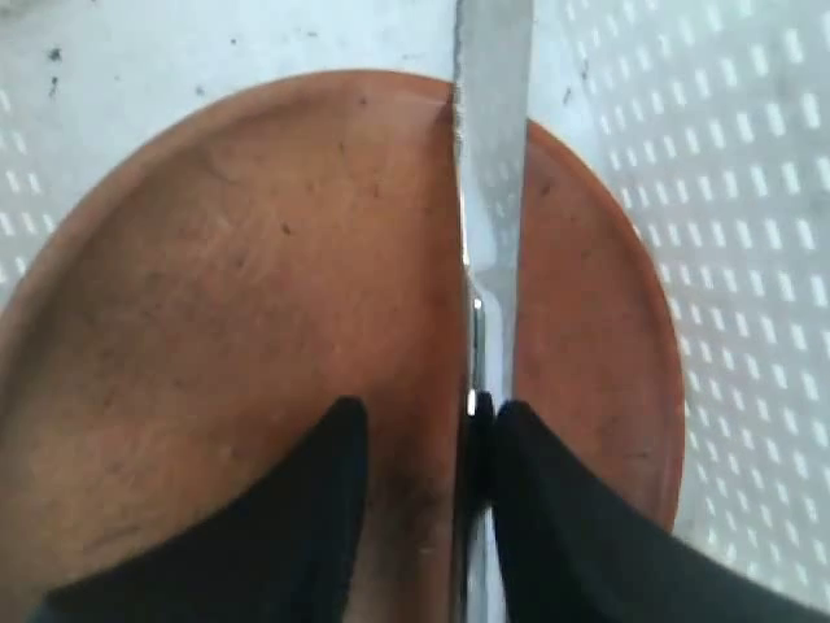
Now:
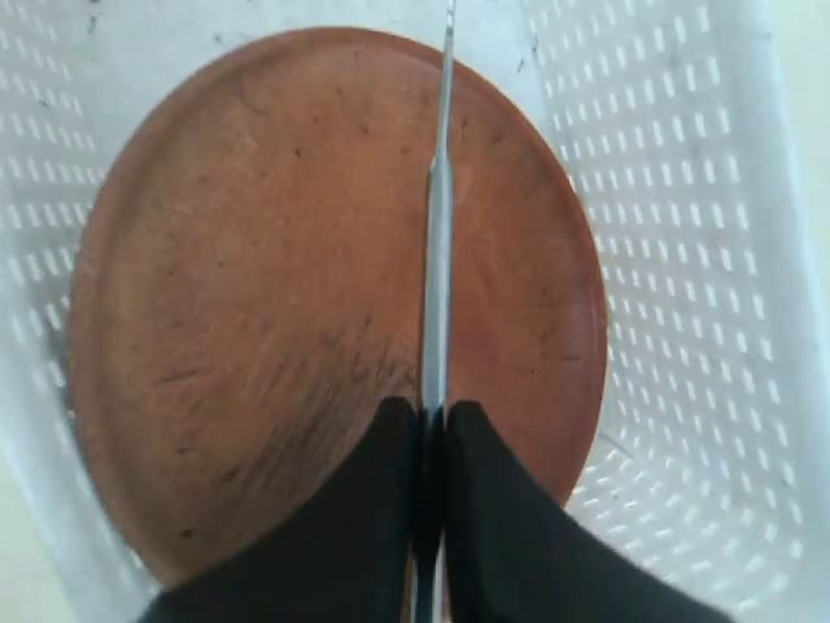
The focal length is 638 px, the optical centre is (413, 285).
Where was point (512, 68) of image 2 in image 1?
[557, 98]
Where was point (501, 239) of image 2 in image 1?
[552, 311]
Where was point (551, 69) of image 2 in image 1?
[607, 98]
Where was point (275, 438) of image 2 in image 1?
hidden
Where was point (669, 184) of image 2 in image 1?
[778, 247]
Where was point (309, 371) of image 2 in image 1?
hidden
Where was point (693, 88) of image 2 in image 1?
[814, 125]
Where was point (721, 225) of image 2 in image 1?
out of view
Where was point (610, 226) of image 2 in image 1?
[690, 289]
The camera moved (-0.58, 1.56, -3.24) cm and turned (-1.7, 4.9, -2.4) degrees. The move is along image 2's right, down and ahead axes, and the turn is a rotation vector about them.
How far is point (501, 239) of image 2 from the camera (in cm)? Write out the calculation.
Match in image 1: (552, 311)
Lens distortion: small
Corrected for the turn = (552, 311) rotated by (1.7, -4.9, 2.4) degrees = (495, 296)
Parallax in y = 296 - 239 = 57 px
Pixels from centre = 296 - 285 = 11 px
Depth = (focal length * move down - pixels from centre * move ahead) / parallax = (638 * 1.56 - 11 * (-3.24)) / 57 = (995.28 - (-35.64)) / 57 = 1030.92 / 57 = 18.1 cm
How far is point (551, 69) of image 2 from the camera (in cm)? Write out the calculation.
Match in image 1: (607, 98)
Lens distortion: small
Corrected for the turn = (607, 98) rotated by (1.7, -4.9, 2.4) degrees = (558, 89)
Parallax in y = 89 - 69 = 20 px
Pixels from centre = 89 - 285 = -196 px
Depth = (focal length * move down - pixels from centre * move ahead) / parallax = (638 * 1.56 - (-196) * (-3.24)) / 20 = (995.28 - 635.04) / 20 = 360.24 / 20 = 18.0 cm
